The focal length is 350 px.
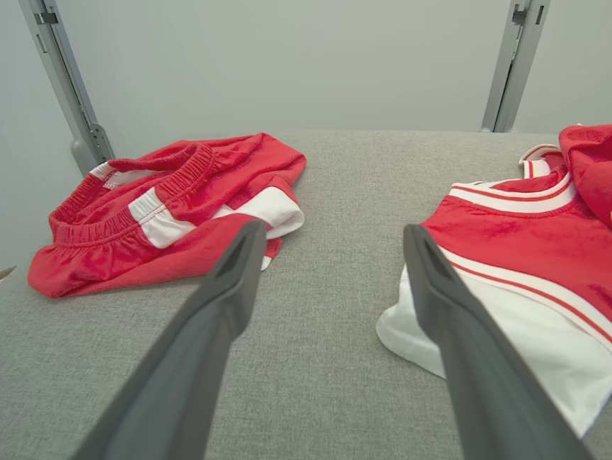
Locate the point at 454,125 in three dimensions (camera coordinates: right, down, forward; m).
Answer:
(0.357, -0.250, 0.802)

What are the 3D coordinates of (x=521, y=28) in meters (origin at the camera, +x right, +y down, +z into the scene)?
(0.448, -0.419, 0.669)

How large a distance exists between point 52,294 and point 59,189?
1.991ft

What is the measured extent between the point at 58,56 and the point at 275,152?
0.73 meters

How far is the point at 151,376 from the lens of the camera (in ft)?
0.21

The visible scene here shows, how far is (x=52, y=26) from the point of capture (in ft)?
2.42

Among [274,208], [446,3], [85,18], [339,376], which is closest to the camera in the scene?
[339,376]

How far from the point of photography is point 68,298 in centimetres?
25.5

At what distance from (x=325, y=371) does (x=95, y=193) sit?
0.966 feet

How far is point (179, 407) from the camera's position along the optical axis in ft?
0.20

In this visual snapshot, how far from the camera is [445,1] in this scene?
0.65 metres

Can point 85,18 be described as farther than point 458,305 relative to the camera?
Yes

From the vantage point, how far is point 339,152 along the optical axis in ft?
1.34

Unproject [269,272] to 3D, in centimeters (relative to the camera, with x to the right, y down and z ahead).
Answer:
(-2.6, 3.1, 25.6)

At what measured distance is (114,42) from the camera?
2.499ft

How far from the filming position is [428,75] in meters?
0.74

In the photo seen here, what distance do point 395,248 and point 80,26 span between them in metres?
0.88

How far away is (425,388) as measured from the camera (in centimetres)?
19.0

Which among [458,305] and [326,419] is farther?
[326,419]

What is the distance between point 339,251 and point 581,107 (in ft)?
2.72

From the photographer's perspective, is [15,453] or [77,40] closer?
[15,453]

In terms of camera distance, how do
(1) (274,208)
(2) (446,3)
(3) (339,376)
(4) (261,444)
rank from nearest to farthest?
(4) (261,444) → (3) (339,376) → (1) (274,208) → (2) (446,3)

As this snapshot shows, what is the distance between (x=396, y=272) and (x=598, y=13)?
0.80 metres
